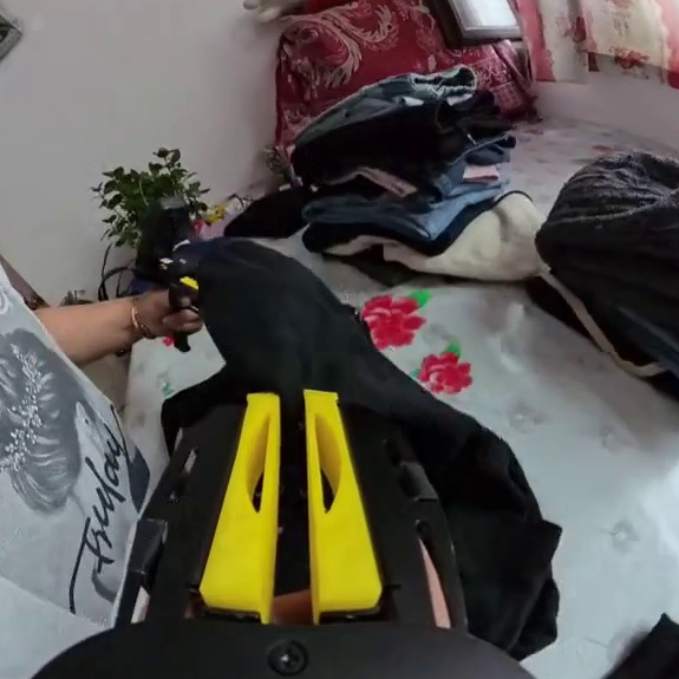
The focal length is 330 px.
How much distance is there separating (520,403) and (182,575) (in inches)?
16.85

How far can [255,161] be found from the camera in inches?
56.00

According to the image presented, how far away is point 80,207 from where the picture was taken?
1140 mm

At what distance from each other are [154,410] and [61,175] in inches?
50.53

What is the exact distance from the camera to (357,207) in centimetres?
61.8

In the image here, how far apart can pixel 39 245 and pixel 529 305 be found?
5.915ft

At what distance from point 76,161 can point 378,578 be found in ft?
5.600

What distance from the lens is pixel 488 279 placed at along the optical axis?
55.6cm

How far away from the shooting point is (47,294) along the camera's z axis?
120.8 centimetres

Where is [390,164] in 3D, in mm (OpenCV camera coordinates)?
(89, -282, 510)

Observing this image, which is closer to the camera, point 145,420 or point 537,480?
point 537,480

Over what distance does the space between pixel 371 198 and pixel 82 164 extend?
132.7 centimetres

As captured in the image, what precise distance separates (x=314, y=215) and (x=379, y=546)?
0.736 metres

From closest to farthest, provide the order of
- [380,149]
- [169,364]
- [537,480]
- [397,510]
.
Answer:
[397,510] < [537,480] < [380,149] < [169,364]

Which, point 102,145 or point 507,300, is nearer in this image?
point 507,300

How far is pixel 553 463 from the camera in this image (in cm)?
32.1

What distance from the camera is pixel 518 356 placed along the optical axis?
44.1cm

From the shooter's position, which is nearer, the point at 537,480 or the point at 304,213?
the point at 537,480

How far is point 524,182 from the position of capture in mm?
809

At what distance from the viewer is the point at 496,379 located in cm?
42.5

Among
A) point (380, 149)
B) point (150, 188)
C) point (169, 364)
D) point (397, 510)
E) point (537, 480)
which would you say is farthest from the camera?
point (150, 188)

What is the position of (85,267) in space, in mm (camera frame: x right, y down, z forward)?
(-1148, -390, 1247)

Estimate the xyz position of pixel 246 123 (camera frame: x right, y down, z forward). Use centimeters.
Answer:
(-36.8, -99.5, 132.2)
